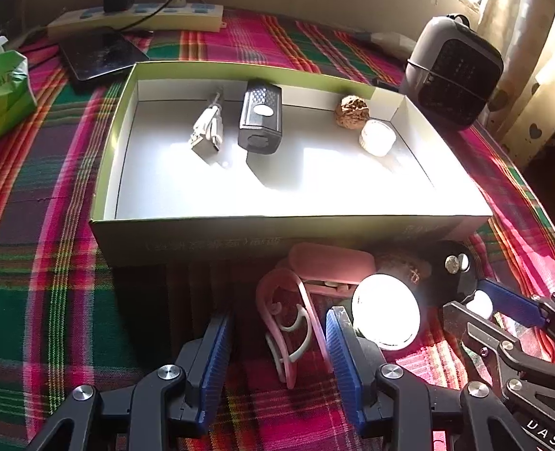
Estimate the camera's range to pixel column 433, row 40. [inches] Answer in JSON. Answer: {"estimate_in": 9.4}
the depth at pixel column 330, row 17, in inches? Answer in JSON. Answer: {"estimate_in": 18.5}
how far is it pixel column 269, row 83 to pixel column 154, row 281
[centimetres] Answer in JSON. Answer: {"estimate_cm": 17.4}
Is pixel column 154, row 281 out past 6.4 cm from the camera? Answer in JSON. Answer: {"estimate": true}
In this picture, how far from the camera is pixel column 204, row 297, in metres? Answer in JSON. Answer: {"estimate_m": 0.129}
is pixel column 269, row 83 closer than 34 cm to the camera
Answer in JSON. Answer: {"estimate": true}
